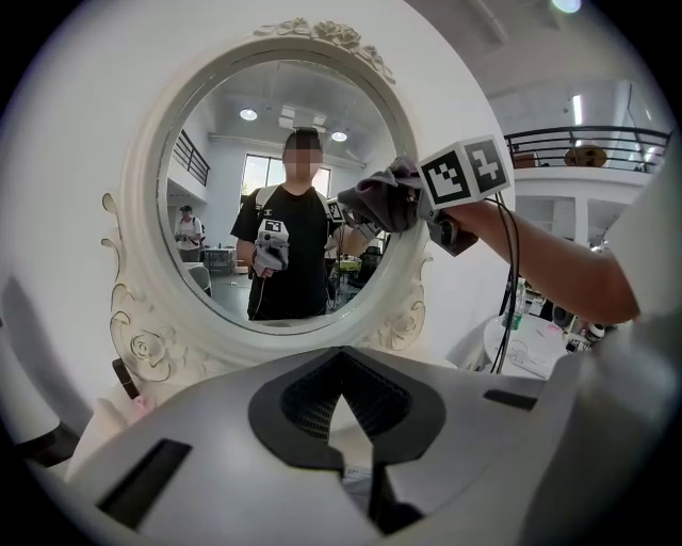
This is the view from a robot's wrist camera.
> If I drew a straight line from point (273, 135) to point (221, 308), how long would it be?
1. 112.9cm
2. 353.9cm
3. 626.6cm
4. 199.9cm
3. 626.6cm
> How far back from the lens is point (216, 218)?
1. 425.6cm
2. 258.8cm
1. 425.6cm
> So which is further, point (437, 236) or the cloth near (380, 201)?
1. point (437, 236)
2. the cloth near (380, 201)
2. the cloth near (380, 201)
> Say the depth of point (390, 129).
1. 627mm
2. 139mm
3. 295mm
3. 295mm
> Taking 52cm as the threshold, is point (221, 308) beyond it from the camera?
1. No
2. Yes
1. No
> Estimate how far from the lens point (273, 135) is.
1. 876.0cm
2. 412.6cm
2. 412.6cm
